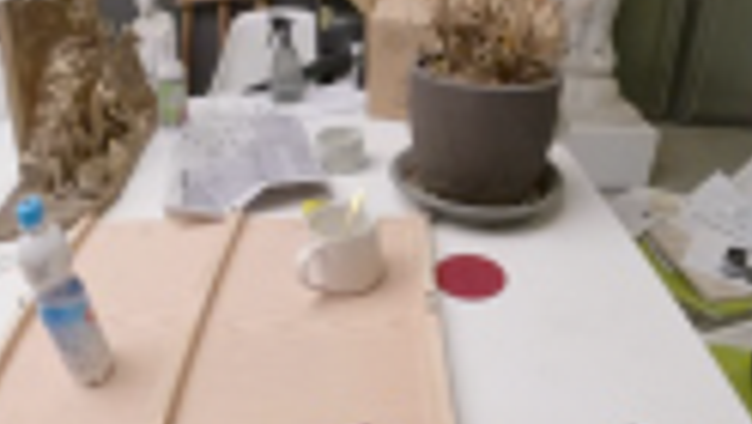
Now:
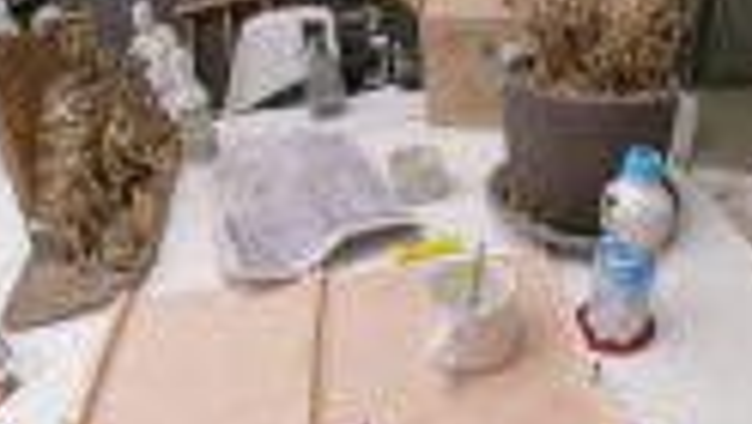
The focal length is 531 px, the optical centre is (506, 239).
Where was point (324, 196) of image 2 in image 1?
[263, 161]
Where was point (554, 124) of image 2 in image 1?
[439, 105]
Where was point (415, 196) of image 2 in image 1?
[334, 167]
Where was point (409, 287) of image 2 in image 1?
[308, 232]
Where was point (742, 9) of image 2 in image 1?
[722, 49]
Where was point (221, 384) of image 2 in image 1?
[145, 285]
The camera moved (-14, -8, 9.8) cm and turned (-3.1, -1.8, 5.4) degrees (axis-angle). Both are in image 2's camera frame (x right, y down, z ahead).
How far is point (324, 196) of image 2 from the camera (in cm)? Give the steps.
In image 1: (263, 161)
Lens distortion: too large to triangulate
Depth ≈ 74.8 cm
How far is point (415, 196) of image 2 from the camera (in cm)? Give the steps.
In image 1: (334, 167)
Lens distortion: too large to triangulate
Depth ≈ 74.9 cm
